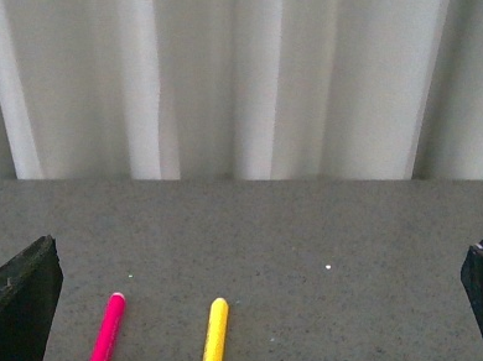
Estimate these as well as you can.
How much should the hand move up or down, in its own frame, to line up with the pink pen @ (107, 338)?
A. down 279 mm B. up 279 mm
A

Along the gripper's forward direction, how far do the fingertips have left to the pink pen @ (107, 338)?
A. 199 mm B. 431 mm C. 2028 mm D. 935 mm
A

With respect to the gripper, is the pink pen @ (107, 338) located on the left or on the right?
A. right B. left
B

